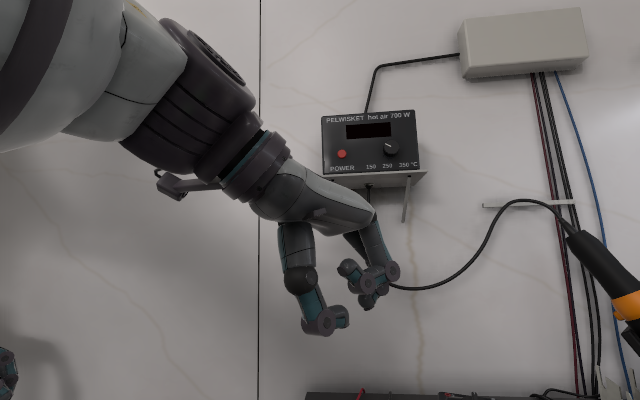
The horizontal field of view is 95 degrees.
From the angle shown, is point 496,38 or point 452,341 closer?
point 452,341

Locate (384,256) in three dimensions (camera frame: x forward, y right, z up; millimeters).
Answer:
(299, 66, -58)

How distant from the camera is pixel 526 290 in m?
0.49

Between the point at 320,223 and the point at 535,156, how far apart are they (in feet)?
1.54

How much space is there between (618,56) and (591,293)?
0.43 meters

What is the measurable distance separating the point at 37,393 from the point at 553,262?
38.34 inches

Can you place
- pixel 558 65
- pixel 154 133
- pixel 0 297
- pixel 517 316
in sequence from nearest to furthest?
pixel 154 133 < pixel 517 316 < pixel 558 65 < pixel 0 297

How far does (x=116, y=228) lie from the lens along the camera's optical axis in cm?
59.3

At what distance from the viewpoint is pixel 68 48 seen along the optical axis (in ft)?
0.31

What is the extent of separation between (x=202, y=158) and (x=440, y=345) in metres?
0.49

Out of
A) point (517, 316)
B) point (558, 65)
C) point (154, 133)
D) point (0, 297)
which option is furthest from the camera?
point (0, 297)

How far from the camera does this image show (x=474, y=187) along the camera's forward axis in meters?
0.53

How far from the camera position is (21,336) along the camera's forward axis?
579 mm

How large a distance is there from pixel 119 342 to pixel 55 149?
43.8cm

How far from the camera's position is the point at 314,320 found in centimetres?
25.2

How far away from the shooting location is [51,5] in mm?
84

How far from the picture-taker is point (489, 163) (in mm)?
532

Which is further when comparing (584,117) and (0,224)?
(0,224)

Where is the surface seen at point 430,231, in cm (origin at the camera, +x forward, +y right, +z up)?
(52.5, 19.9, -5.7)

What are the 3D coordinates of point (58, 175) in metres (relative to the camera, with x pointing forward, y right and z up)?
(0.628, -0.562, 0.053)

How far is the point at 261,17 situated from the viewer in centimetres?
63.4

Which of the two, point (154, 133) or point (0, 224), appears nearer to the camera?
point (154, 133)

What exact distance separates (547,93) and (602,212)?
0.23 m
